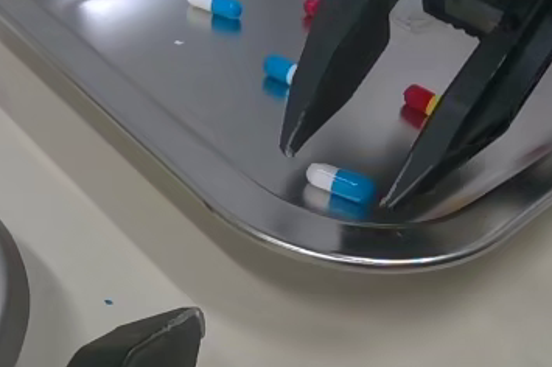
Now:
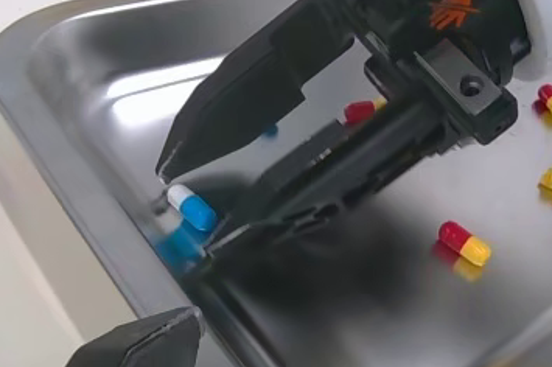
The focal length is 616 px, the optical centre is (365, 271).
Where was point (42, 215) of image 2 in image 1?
[25, 96]
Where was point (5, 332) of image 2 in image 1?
[5, 188]
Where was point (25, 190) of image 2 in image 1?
[4, 77]
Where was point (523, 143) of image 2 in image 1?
hidden
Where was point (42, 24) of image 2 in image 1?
out of view
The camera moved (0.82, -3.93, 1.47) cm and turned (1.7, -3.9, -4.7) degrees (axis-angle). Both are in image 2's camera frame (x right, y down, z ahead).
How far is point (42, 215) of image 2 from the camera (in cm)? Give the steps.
Same point in image 1: (25, 96)
Lens distortion: small
With the camera's turn undone = (25, 96) rotated by (-1.7, 3.9, 4.7) degrees = (94, 97)
Disparity in y = 97 - 215 = -118 px
Pixels from centre = 97 - 271 = -174 px
Depth = (focal length × move down - pixels from centre × move ahead) / disparity = (616 × (-3.93) - (-174) × 1.47) / (-118) = (-2420.88 - (-255.78)) / (-118) = -2165.1 / (-118) = 18.3 cm
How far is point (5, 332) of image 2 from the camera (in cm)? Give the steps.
Same point in image 1: (5, 188)
Lens distortion: small
With the camera's turn undone = (5, 188) rotated by (-1.7, 3.9, 4.7) degrees = (67, 183)
Disparity in y = 183 - 332 = -149 px
Pixels from centre = 183 - 271 = -88 px
Depth = (focal length × move down - pixels from centre × move ahead) / disparity = (616 × (-3.93) - (-88) × 1.47) / (-149) = (-2420.88 - (-129.36)) / (-149) = -2291.52 / (-149) = 15.4 cm
